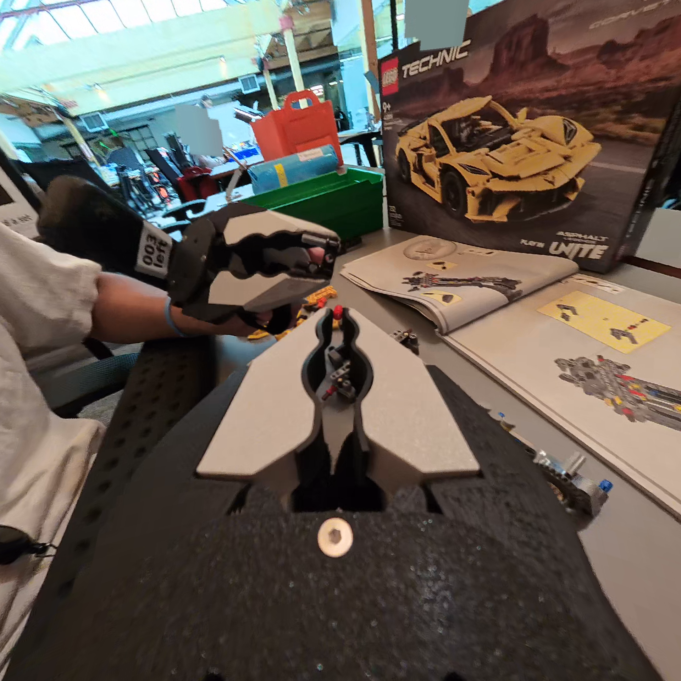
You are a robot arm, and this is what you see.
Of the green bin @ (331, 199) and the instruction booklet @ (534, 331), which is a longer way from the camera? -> The green bin.
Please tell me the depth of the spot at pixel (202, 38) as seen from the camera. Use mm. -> 4822 mm.
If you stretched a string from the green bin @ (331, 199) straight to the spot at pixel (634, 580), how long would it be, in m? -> 0.573 m.
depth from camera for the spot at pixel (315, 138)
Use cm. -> 129.8 cm.
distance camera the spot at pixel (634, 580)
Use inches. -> 5.5 in.
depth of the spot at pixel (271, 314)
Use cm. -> 24.6 cm.
